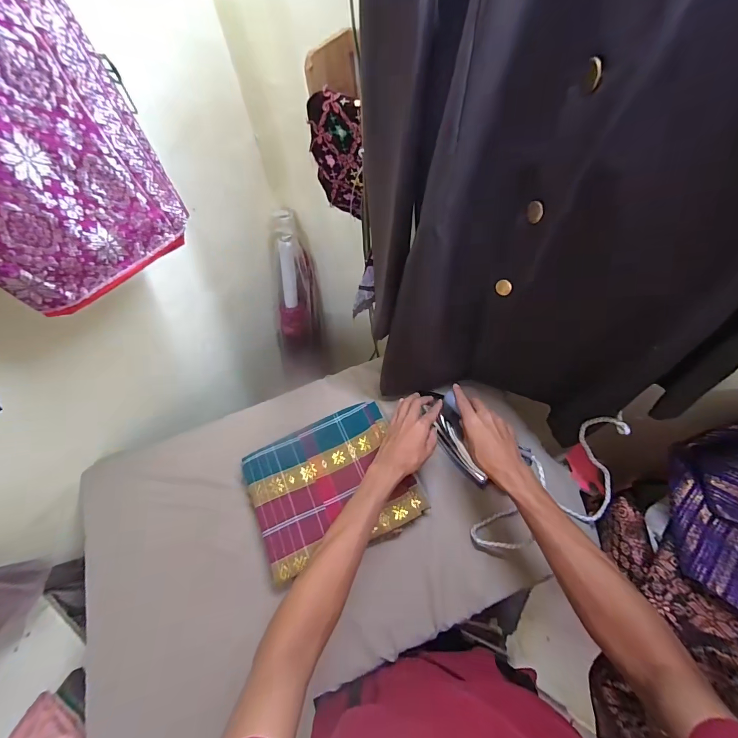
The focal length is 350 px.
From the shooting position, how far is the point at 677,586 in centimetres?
44.1

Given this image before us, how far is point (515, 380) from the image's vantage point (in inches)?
22.17

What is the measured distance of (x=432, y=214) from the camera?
0.37 meters

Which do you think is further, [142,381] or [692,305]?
[142,381]

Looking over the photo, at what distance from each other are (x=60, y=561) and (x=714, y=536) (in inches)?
42.17

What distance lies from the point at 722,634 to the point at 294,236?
0.91m

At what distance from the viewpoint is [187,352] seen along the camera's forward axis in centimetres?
77.9

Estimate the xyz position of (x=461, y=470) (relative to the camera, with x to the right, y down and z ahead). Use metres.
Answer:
(0.163, 0.178, 0.618)

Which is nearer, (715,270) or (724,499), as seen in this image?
(715,270)

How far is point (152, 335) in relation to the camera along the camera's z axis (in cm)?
69.1

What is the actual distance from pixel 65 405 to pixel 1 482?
0.13 metres

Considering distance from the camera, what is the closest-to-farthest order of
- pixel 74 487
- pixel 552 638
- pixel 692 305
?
1. pixel 692 305
2. pixel 74 487
3. pixel 552 638

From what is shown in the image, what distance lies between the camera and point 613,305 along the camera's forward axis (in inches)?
16.36

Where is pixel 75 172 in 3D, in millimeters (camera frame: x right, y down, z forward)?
(-288, -193, 344)

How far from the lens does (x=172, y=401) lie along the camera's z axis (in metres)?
0.79

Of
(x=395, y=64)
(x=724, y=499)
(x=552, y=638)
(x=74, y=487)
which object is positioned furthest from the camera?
(x=552, y=638)

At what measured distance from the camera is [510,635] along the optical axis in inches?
31.39

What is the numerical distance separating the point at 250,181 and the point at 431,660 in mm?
883

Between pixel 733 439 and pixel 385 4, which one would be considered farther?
pixel 733 439

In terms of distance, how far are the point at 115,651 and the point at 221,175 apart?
796mm

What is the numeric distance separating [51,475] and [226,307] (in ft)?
1.46

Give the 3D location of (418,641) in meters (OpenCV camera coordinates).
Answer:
(0.071, 0.386, 0.498)

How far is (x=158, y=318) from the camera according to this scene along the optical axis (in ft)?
2.22
